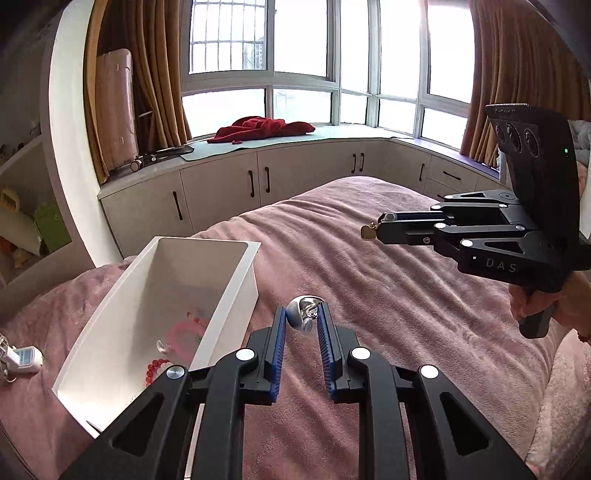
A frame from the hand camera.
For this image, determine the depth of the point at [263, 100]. 1.39 m
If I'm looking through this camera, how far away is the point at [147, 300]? 0.28 m
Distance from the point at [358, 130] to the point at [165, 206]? 1.56 m
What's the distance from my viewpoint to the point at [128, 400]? 0.19 m
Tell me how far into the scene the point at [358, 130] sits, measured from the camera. 1.62 m
